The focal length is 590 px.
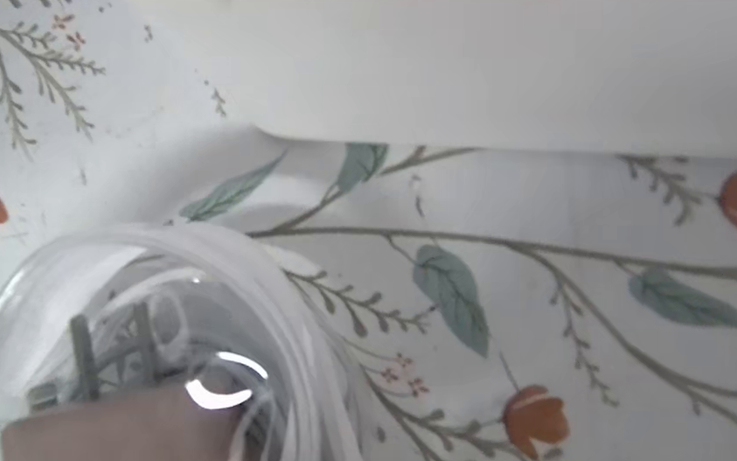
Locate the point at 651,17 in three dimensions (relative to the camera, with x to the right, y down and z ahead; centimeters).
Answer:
(3.2, -2.3, 7.5)

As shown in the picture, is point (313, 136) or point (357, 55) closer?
point (357, 55)

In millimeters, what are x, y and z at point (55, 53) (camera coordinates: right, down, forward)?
(-88, -46, 155)

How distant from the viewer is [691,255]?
0.117 m

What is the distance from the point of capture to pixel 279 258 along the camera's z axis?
0.132m

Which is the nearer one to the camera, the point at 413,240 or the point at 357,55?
the point at 357,55

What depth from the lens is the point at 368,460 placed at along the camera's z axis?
0.394ft

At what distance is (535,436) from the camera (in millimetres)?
116

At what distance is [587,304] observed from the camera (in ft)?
0.390

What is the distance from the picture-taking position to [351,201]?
131 millimetres

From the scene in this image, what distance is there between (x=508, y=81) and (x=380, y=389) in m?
0.062

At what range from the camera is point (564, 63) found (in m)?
0.088

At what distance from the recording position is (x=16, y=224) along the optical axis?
148 millimetres

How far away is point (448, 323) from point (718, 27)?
0.216 ft

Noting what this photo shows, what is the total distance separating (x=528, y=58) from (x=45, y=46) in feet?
0.441

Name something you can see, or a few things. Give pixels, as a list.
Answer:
- coiled thin white cable (320,404)

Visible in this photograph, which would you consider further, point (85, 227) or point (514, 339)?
point (85, 227)

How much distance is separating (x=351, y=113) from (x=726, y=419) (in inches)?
3.32
